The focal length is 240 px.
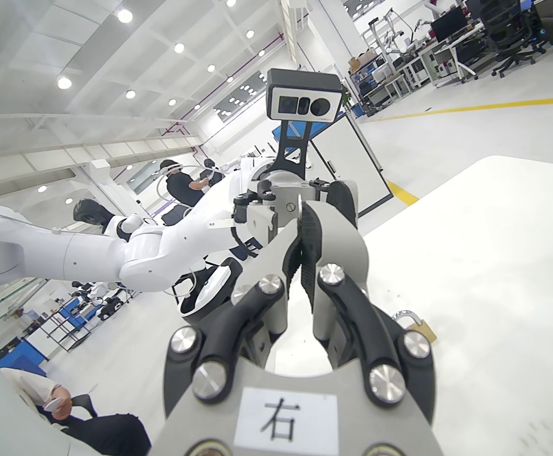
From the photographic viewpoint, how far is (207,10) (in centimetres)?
422.4

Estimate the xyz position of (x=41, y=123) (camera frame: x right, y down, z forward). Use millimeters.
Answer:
(-4083, -1795, 3898)

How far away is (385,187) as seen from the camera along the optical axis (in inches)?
88.10

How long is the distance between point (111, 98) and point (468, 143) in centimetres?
598.5

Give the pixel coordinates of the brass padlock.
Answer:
[420, 329]

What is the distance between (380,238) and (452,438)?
1.230 feet

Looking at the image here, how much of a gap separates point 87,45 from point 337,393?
510.4 cm

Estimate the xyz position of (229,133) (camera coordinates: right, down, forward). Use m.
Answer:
(-1.193, -2.512, 6.250)

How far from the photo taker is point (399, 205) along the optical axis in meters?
2.073

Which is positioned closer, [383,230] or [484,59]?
[383,230]

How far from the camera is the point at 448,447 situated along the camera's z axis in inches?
7.62

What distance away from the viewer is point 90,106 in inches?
173.09

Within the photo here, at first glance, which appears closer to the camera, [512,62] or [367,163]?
[367,163]

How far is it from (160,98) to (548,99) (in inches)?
266.19

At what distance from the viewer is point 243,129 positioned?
6208mm

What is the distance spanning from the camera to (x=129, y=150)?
560.9 centimetres

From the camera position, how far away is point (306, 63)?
645.5cm

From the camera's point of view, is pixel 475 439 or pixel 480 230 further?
pixel 480 230

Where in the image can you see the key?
(300, 206)
